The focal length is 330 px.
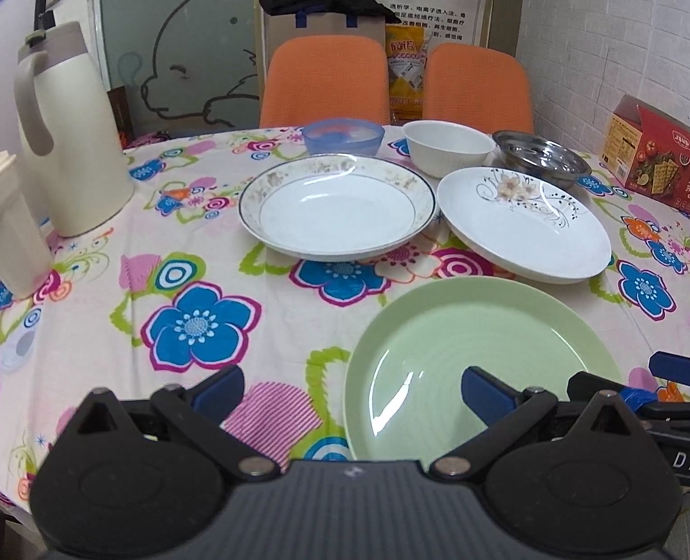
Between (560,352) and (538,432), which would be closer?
(538,432)

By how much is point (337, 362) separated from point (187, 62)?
1559 mm

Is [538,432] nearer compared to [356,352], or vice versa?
[538,432]

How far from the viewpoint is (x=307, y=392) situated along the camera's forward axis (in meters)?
0.181

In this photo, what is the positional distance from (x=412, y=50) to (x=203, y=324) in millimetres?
1276

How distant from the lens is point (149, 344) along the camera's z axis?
0.202 m

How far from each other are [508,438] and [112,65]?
1887 millimetres

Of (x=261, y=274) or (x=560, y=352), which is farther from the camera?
(x=261, y=274)

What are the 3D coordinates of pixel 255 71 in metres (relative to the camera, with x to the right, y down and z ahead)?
(-0.395, -0.903, 1.211)

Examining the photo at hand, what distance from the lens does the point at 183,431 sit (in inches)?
2.67

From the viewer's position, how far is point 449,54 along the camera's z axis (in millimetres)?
775

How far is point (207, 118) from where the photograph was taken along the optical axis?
1.340 m

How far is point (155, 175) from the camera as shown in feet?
1.322

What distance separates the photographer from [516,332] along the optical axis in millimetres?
209

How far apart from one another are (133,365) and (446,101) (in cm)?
96.2

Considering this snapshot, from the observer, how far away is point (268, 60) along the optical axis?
3.305ft

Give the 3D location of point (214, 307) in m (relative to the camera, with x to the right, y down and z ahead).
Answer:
(-0.094, 0.020, 0.227)

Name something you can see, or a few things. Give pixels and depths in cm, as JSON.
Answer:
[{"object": "table", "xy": [99, 276], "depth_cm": 25.3}]
